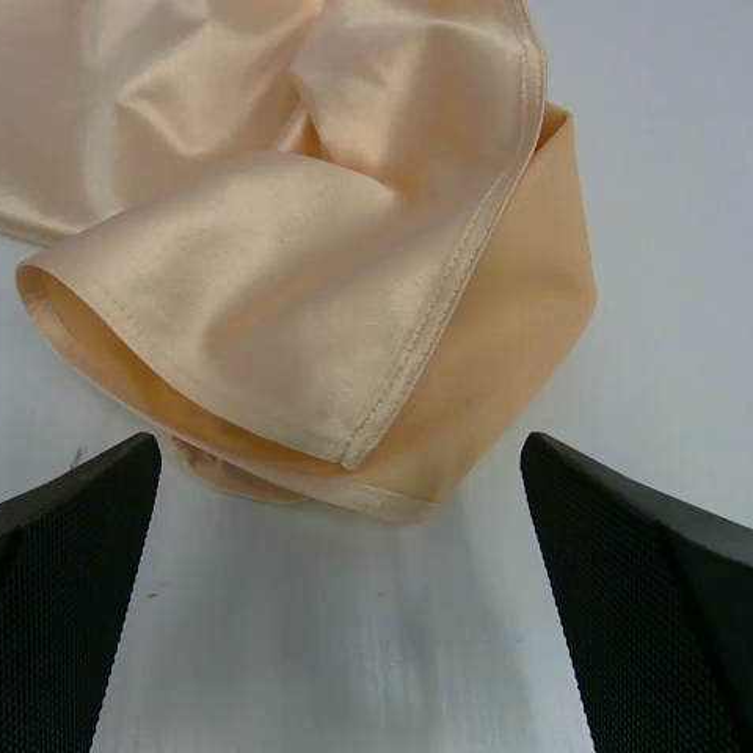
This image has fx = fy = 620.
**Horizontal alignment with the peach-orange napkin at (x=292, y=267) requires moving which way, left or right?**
left

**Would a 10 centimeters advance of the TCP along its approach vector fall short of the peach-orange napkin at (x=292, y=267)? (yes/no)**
no

